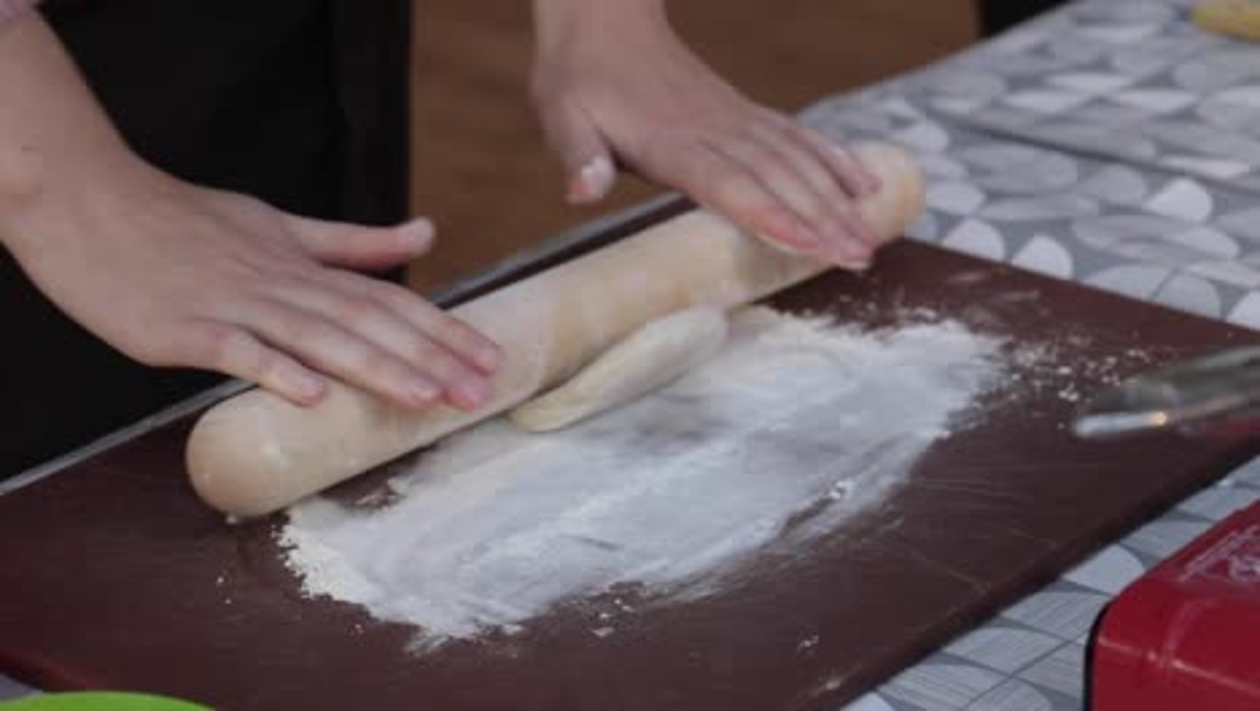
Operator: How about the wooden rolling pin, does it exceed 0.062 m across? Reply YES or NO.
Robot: NO
